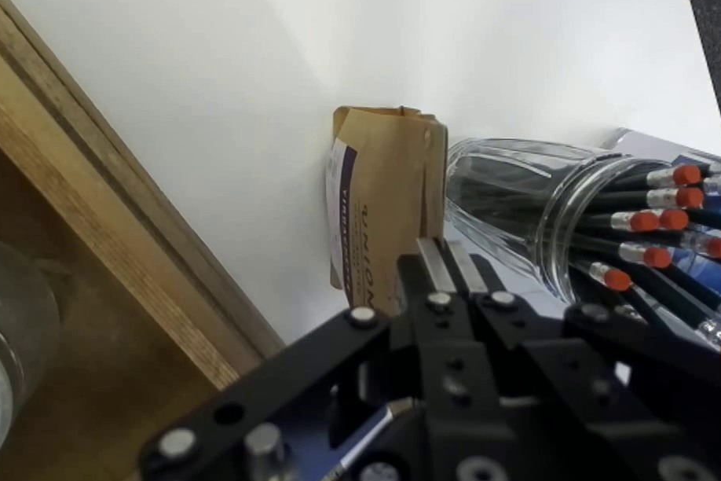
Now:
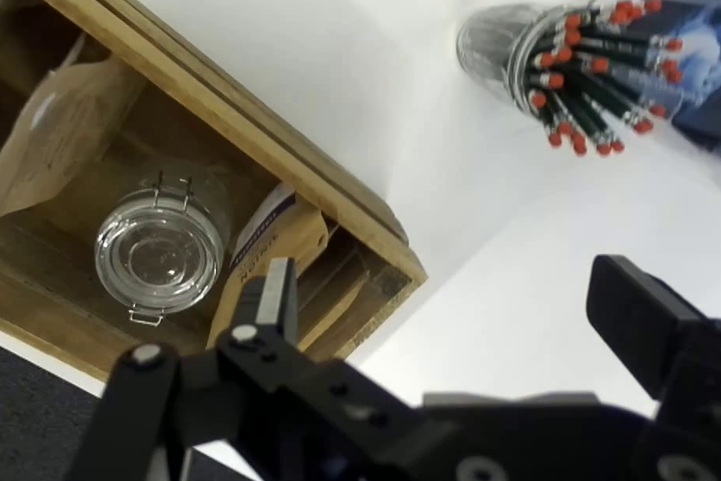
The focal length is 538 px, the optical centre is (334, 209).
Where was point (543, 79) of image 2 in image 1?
[630, 249]
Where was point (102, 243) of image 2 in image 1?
out of view
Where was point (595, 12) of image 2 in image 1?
[702, 170]
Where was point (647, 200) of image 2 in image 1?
hidden
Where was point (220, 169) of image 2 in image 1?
[56, 267]
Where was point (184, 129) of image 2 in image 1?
[14, 193]
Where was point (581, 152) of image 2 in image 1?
hidden
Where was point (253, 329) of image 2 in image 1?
on the gripper
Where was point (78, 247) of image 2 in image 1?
out of view
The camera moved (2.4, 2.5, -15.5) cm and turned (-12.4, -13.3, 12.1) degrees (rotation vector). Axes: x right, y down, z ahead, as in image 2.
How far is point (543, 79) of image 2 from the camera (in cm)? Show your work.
In image 1: (630, 249)
Lens distortion: small
Without the rotation = (630, 249) rotated by (12.4, 13.3, -12.1) degrees = (818, 37)
Parallax in x = 818 - 543 = 275 px
Pixels from centre = 818 - 334 = 484 px
Depth = (focal length × move right - pixels from centre × move ahead) / parallax = (538 × 2.4 - 484 × (-15.5)) / 275 = (1291.2 - (-7502)) / 275 = 8793.2 / 275 = 32.0 cm
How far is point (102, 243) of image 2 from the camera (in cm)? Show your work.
In image 1: out of view, so can't triangulate
Estimated depth ≈ 40.0 cm
